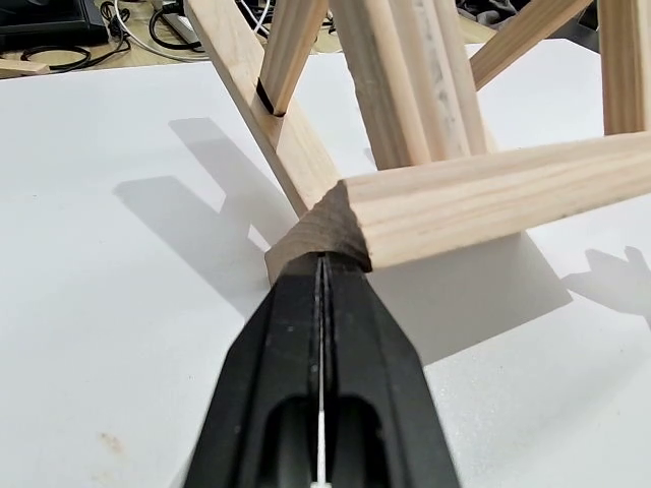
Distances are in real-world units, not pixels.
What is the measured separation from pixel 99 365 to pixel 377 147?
17.1 centimetres

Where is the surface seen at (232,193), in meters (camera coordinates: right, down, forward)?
(-0.075, -0.048, 0.254)

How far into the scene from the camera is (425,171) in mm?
90

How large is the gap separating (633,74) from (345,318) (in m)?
0.198

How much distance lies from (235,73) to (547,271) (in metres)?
0.275

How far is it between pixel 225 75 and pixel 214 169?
0.317 feet

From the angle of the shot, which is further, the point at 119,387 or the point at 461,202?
the point at 119,387

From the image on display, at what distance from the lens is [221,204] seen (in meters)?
0.244

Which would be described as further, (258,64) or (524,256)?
(524,256)

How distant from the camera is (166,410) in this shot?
15.0cm

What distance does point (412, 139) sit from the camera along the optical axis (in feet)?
0.338

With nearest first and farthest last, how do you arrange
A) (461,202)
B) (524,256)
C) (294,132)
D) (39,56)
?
(461,202) → (294,132) → (524,256) → (39,56)

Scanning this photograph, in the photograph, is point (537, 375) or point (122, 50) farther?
point (122, 50)

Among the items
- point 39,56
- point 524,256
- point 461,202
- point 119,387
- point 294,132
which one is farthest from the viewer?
point 39,56

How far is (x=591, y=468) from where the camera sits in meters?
0.163

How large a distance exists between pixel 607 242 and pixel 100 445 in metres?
0.412

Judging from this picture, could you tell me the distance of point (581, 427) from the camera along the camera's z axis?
6.94 inches

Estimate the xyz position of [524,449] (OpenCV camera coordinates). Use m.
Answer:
(0.107, 0.106, 0.164)

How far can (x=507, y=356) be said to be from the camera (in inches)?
7.76

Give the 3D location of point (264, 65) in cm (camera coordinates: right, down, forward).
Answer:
(-3.0, -9.7, 16.1)

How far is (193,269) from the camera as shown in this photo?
202 mm

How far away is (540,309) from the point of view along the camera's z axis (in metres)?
0.226

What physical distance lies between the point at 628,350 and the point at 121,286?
34.0cm
